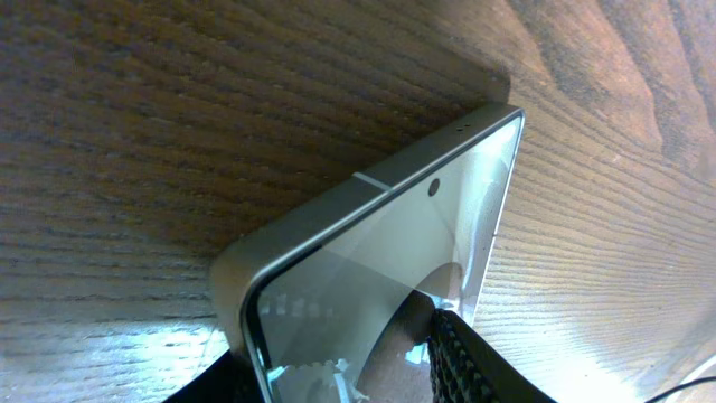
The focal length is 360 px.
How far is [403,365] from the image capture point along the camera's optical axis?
0.10 meters

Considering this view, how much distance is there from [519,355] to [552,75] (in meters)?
0.15

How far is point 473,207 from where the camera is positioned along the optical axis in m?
0.09

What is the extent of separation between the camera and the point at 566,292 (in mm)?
178

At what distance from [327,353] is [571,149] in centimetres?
9.9

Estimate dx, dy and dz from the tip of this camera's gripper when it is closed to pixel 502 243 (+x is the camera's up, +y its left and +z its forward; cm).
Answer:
(1.9, -5.1, 3.2)

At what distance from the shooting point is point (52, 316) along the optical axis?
0.07 m

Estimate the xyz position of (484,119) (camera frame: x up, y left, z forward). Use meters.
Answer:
(0.019, -0.029, 0.086)

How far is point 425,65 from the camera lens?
0.08 metres

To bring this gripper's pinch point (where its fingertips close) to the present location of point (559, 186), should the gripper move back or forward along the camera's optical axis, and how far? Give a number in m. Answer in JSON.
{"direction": "forward", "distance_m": 0.031}

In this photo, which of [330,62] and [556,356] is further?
[556,356]

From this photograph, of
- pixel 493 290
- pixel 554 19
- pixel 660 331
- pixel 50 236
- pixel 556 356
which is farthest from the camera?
pixel 660 331

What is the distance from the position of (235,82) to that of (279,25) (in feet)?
0.04

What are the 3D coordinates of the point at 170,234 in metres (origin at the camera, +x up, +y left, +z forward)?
(-0.006, 0.037, 0.070)

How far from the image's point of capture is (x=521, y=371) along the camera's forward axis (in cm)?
20.7

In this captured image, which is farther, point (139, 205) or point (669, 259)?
point (669, 259)

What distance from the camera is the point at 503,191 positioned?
9.8 cm

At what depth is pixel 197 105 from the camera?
0.200 feet

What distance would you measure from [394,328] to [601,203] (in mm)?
110

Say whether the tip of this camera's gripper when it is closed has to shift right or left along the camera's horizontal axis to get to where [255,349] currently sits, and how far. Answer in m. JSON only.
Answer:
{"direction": "left", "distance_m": 0.018}

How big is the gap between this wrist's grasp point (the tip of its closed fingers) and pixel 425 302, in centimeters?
1.9

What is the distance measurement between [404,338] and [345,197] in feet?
0.14

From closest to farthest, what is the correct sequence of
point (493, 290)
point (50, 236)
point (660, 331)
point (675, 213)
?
1. point (50, 236)
2. point (493, 290)
3. point (675, 213)
4. point (660, 331)

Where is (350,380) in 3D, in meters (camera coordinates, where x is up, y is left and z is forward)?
(-0.042, 0.002, 0.086)

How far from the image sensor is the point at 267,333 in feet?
0.21

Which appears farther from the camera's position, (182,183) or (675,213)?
(675,213)

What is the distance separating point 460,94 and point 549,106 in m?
0.03
